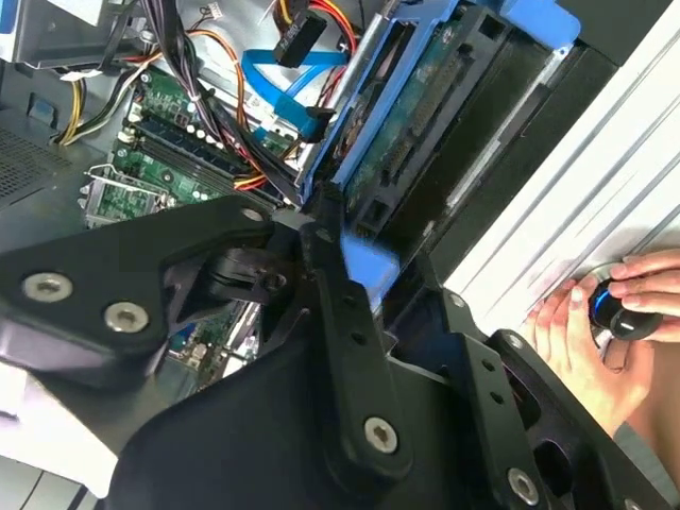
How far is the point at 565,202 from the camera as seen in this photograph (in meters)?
0.396

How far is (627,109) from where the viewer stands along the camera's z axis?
13.97 inches

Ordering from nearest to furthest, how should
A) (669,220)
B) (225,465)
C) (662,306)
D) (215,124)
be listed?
(225,465)
(215,124)
(662,306)
(669,220)

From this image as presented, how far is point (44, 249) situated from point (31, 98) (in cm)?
39.1

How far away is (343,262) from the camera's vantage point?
0.104m

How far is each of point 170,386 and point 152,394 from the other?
0.382 metres

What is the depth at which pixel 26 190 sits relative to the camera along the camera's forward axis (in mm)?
296

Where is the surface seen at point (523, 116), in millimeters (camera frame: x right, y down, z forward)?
(89, -65, 200)

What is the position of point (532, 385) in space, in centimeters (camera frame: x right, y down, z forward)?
(4.9, 3.3, 10.5)

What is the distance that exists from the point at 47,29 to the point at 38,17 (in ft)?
0.034

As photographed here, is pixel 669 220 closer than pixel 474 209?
No

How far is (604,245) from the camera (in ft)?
1.364

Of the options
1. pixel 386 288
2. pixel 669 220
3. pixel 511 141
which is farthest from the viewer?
pixel 669 220

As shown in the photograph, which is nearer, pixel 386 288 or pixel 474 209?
pixel 386 288

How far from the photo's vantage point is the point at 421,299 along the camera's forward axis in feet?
0.426

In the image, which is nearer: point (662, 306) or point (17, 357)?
point (17, 357)

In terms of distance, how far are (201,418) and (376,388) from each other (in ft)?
0.093

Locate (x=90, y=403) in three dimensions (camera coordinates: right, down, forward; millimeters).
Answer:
(-36, 22, 61)

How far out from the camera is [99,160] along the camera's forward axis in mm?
374

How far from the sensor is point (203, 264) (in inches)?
3.88

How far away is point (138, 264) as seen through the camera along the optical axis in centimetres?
7.6

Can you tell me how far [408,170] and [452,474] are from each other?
8.2 cm

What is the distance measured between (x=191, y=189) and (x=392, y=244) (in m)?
0.301
